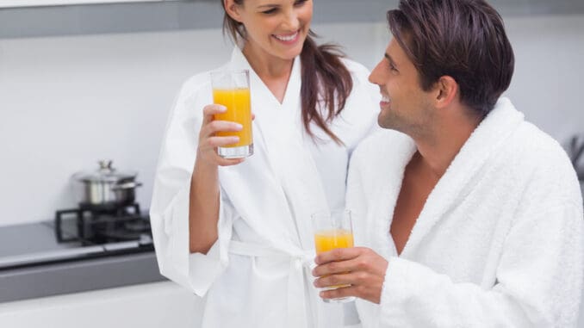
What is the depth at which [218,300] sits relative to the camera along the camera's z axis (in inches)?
91.1

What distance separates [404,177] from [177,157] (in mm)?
516

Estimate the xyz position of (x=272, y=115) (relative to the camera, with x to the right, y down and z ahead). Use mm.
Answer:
(-46, -115, 2352)

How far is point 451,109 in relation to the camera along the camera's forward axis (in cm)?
201

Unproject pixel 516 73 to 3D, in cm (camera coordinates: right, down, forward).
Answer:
(86, -35, 379)

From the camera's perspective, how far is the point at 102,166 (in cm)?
312

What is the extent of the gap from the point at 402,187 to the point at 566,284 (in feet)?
1.57

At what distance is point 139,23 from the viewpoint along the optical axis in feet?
9.96

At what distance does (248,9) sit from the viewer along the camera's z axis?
2271 mm

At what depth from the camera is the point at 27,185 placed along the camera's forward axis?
322 cm

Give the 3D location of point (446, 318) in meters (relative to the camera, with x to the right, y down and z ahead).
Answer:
(0.29, 0.29, 1.86)

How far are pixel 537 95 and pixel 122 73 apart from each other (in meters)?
1.62

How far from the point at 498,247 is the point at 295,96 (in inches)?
26.8

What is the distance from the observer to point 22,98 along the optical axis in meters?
3.18

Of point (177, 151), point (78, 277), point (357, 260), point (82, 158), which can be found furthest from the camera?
point (82, 158)

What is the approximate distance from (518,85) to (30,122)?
71.8 inches

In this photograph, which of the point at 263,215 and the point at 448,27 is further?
the point at 263,215

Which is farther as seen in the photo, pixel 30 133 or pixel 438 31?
pixel 30 133

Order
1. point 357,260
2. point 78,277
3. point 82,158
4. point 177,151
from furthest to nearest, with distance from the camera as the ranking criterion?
point 82,158
point 78,277
point 177,151
point 357,260

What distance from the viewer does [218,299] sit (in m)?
2.31

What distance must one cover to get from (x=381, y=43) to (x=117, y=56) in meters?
0.93

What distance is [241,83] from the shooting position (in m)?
2.00
